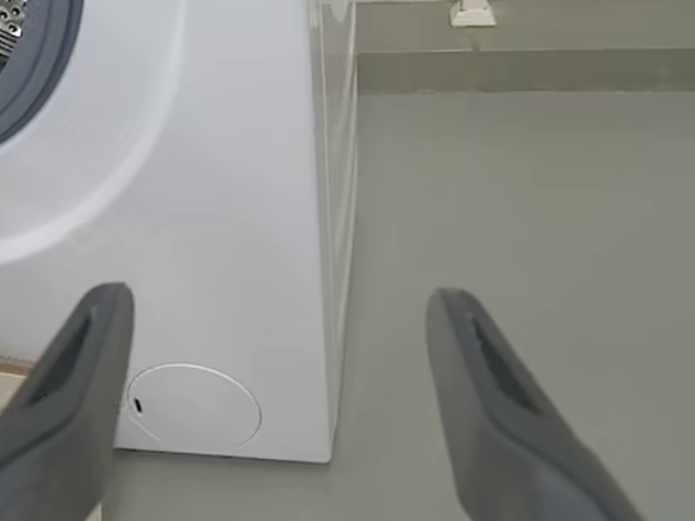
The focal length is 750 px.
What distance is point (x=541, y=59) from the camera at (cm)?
Roughly 109.4 cm.

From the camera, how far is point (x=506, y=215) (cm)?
It's 88.0 cm away.

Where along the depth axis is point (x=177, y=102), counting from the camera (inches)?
Estimated at 15.9 in.

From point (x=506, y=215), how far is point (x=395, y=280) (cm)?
Estimated: 16.9 cm.

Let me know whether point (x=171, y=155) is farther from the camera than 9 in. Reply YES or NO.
YES

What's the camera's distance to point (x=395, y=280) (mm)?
It's 800 mm away.

